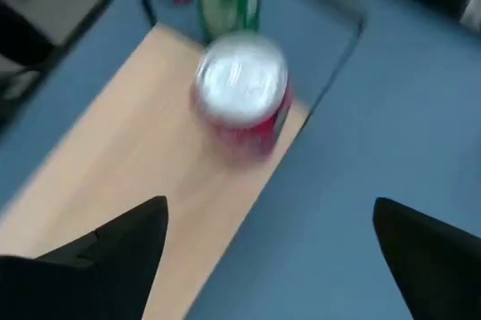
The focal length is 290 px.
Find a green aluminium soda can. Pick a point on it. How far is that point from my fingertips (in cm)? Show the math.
Where the fingertips would meet: at (275, 210), depth ≈ 10.9 cm
Green aluminium soda can: at (229, 16), depth ≈ 27.0 cm
Ahead = object depth - fingertip depth = 27.0 - 10.9 = 16.1 cm
Right of the fingertips ≈ -2.8 cm
Down from the fingertips ≈ -15.5 cm
Straight-line distance = √(ahead² + right² + down²) = √(16.1² + (-2.8)² + (-15.5)²) = 22.5 cm
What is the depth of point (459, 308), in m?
0.069
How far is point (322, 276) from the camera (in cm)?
30.1
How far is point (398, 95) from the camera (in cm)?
34.8
